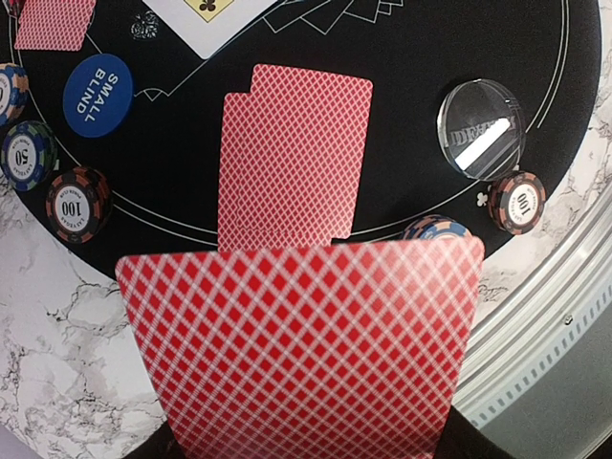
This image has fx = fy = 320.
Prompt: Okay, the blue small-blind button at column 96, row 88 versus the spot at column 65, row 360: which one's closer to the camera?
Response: Should be the blue small-blind button at column 96, row 88.

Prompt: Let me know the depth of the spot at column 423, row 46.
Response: Close to 0.152 m.

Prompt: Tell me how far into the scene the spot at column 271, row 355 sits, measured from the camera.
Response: Approximately 0.055 m.

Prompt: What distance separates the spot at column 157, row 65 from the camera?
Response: Somewhere near 0.143 m.

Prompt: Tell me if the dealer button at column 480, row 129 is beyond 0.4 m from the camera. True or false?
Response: False.

